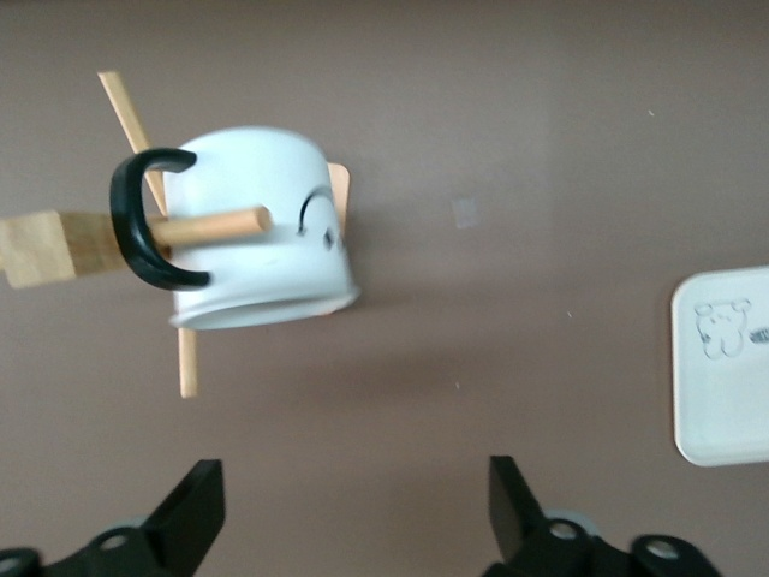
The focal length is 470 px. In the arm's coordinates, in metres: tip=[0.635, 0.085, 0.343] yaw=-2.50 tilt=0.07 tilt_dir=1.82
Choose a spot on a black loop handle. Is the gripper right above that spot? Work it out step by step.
Black loop handle: at (139, 253)
Spot straight below the gripper: (387, 301)
Error right in the image ≈ -0.083 m
Error up in the image ≈ 0.076 m
Image right, in the arm's axes = (cos(yaw), sin(yaw)) = (cos(-2.50), sin(-2.50)) = (-0.801, -0.598)
Image up, in the arm's axes = (-sin(yaw), cos(yaw)) = (0.598, -0.801)
Move = error right · image right + error up · image up = -0.083 · (-0.801, -0.598) + 0.076 · (0.598, -0.801) = (0.112, -0.011) m
New position = tip + move = (0.635, 0.085) + (0.112, -0.011) = (0.747, 0.074) m
Distance to move = √(0.112² + (-0.011)²) = 0.113 m
Lined up (within 0.02 m)? 0.113 ≥ 0.02, so no
